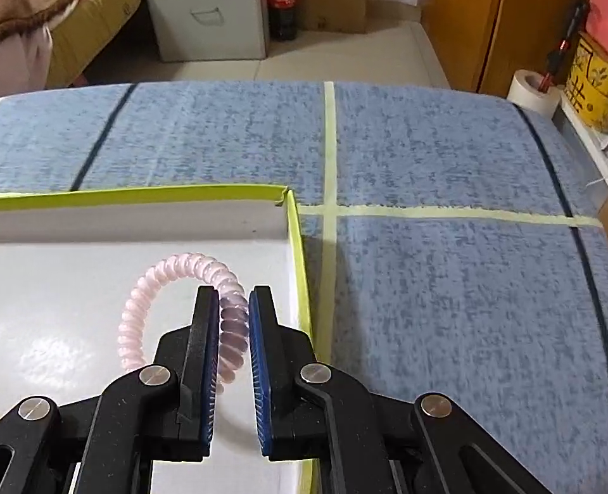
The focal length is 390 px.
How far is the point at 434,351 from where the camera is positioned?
0.535ft

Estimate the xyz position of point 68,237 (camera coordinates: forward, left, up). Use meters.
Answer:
(0.183, 0.125, 0.003)

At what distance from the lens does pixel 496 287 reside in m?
0.18

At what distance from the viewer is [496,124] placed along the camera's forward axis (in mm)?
249

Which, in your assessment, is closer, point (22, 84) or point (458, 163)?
point (458, 163)

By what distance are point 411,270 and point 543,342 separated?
8.0cm

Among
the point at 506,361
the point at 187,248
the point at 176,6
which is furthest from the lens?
the point at 176,6

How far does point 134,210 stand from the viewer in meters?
0.17

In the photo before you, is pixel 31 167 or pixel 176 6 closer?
pixel 31 167

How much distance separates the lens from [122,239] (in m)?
0.19

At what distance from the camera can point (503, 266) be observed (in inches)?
7.33

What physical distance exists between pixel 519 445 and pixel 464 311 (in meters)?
0.07

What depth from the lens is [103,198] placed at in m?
0.17

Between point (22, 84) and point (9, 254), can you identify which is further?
point (22, 84)

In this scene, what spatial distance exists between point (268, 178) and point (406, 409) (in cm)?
16.4

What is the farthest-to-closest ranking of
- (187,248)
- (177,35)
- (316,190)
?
(177,35)
(316,190)
(187,248)

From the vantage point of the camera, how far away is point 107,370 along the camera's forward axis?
149 millimetres

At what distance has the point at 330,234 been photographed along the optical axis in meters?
0.20

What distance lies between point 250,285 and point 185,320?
3.3 cm

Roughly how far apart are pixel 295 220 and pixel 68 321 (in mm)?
117

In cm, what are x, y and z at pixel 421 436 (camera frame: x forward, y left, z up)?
(6.4, -2.3, -3.5)

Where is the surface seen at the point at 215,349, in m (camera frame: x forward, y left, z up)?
(0.094, 0.021, -0.026)

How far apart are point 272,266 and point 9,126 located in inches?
10.28
